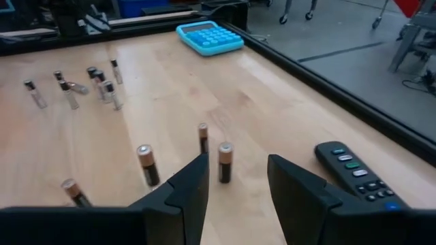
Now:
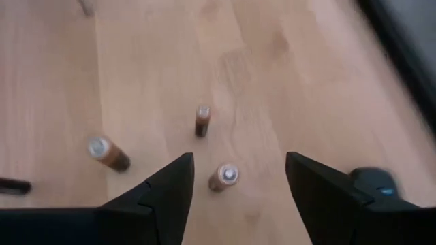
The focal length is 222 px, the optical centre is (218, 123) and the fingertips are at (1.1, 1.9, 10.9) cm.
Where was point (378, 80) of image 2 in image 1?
[315, 102]
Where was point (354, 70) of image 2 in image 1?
[297, 101]
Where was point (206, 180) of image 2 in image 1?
[215, 178]
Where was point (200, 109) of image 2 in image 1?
[200, 125]
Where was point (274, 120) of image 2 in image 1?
[252, 136]
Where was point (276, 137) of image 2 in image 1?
[257, 144]
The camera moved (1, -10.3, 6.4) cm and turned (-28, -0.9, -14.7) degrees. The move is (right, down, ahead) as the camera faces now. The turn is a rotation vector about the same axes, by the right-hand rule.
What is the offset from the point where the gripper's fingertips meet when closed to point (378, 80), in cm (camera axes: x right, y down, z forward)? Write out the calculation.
Match in image 1: (315, 102)
Lens distortion: small
Without the rotation = (315, 102) rotated by (28, 0.9, 14.7) degrees = (353, 11)
Disparity in y = 11 - 80 = -69 px
Pixels from centre = 11 - 123 = -112 px
Depth = (focal length × move down - pixels from centre × move ahead) / disparity = (222 × (-10.3) - (-112) × 6.4) / (-69) = (-2286.6 - (-716.8)) / (-69) = -1569.8 / (-69) = 22.8 cm
Right of the camera ≈ 16.6 cm
Down from the camera ≈ -4.5 cm
From the fingertips = (right, down, depth) - fingertips = (16.6, -4.5, 22.8) - (1.1, 1.9, 10.9) = (15.5, -6.4, 11.9) cm
Would closing now pinch that exact spot? no
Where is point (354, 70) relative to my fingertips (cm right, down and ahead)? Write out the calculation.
Match in image 1: (297, 101)
Lens distortion: small
Without the rotation = (297, 101) rotated by (28, 0.9, 14.7) degrees = (334, 4)
Disparity in y = 4 - 70 = -66 px
Pixels from centre = 4 - 123 = -119 px
Depth = (focal length × move down - pixels from centre × move ahead) / disparity = (222 × (-10.3) - (-119) × 6.4) / (-66) = (-2286.6 - (-761.6)) / (-66) = -1525 / (-66) = 23.1 cm
Right of the camera ≈ 14.3 cm
Down from the camera ≈ -5.6 cm
From the fingertips = (right, down, depth) - fingertips = (14.3, -5.6, 23.1) - (1.1, 1.9, 10.9) = (13.2, -7.5, 12.2) cm
Would closing now pinch that exact spot? no
